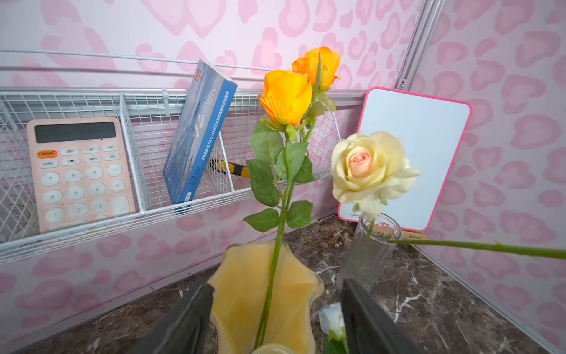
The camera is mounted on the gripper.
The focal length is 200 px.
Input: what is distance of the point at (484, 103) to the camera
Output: Roughly 0.488 m from the viewpoint.
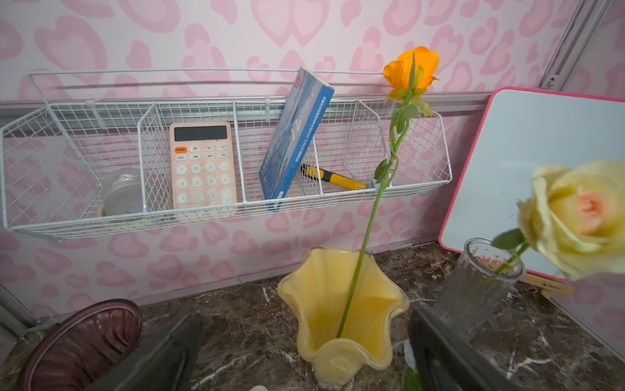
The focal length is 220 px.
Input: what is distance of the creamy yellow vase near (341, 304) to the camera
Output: Roughly 0.331 m from the viewpoint.
